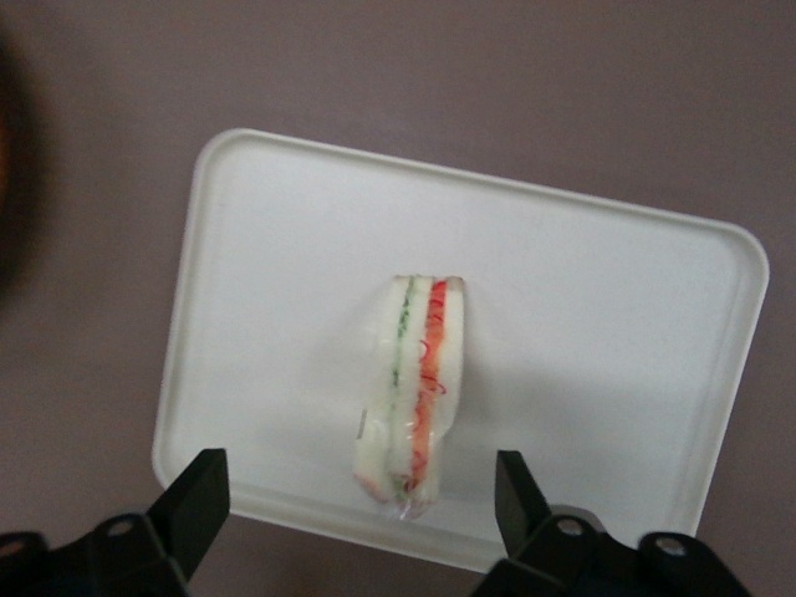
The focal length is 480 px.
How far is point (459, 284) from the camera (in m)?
0.321
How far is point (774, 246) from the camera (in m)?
0.312
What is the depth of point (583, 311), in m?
0.323
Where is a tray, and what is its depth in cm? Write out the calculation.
Position in the image: (583, 297)
Edges: (173, 313), (728, 422)
Size in the image = sqrt((728 - 173)^2 + (422 - 313)^2) = 566 px
Real size ≈ 39.1 cm
Depth = focal length * real size / size in the image = 480 * 39.1 / 566 = 33.2 cm
